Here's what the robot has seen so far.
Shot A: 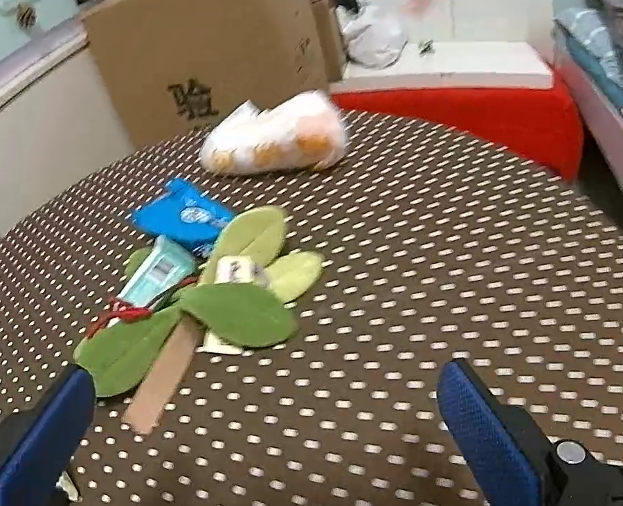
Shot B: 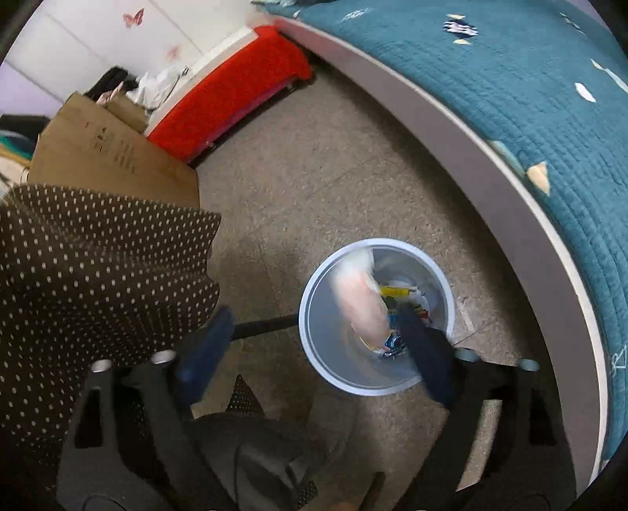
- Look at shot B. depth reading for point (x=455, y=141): 26.1 cm.
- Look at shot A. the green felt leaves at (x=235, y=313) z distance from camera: 21.6 cm.
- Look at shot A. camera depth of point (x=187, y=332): 22.0 cm.
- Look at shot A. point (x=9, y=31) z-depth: 67.1 cm.
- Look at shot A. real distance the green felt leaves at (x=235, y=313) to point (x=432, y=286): 10.6 cm.
